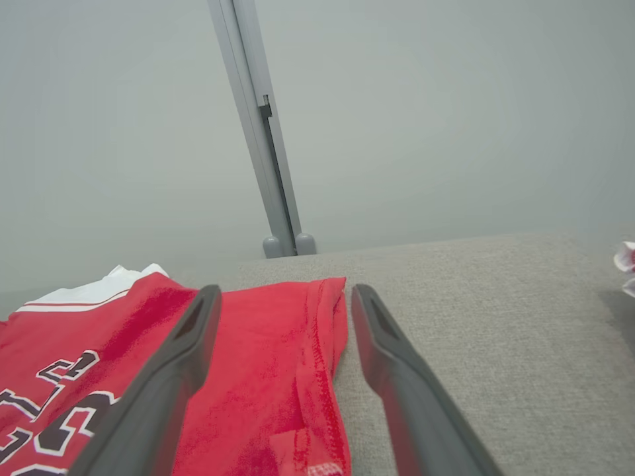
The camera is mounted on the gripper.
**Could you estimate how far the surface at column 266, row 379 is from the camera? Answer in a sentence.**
The distance between the lens and the surface at column 266, row 379 is 18.7 centimeters.

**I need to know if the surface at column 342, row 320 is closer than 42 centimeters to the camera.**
yes

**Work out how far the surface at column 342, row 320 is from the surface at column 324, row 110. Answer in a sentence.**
The real-world distance between the surface at column 342, row 320 and the surface at column 324, row 110 is approximately 43.8 centimeters.

